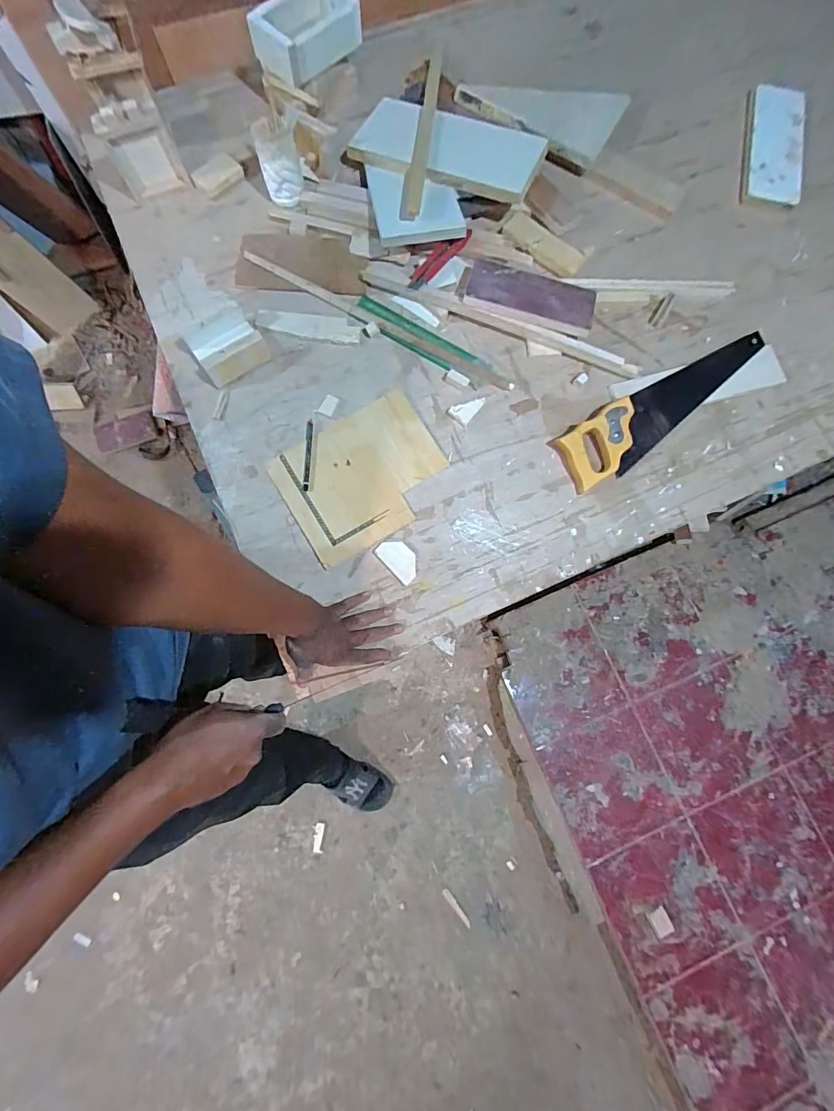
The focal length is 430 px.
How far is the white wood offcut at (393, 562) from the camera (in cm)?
64.5
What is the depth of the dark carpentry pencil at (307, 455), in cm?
67.4
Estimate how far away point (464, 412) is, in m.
0.688
